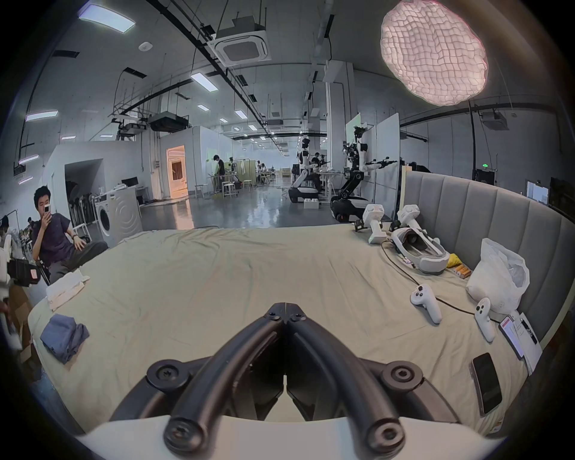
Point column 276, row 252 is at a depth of 28 in.
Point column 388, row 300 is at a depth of 16 in.
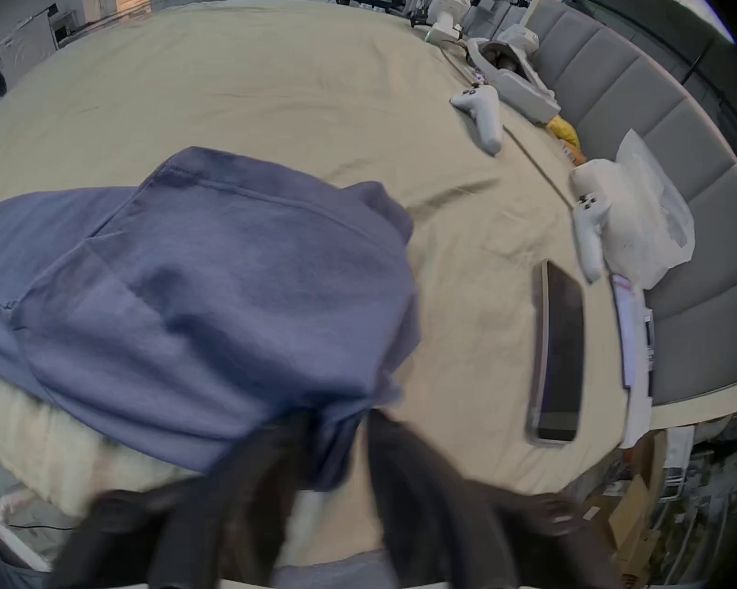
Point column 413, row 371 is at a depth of 6 in.
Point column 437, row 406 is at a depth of 6 in.
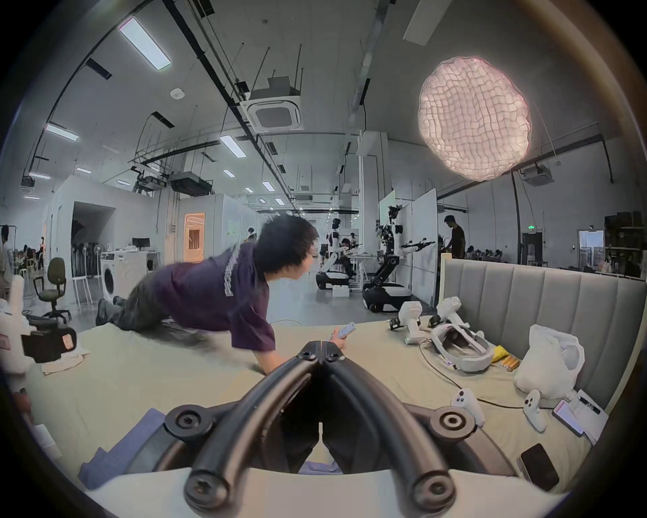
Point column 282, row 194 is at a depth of 299 in.
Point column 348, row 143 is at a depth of 229 in.
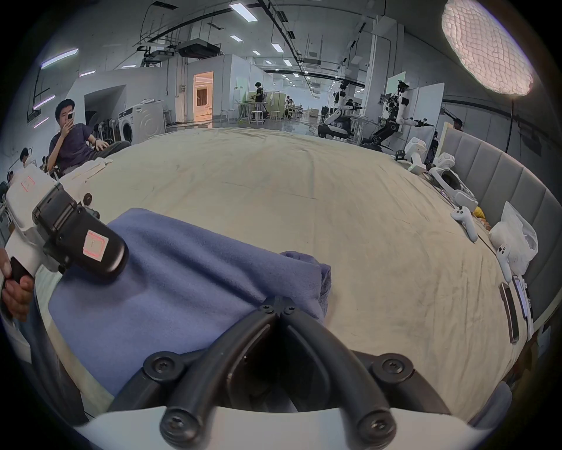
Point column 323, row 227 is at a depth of 9 in.
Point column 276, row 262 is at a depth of 5 in.
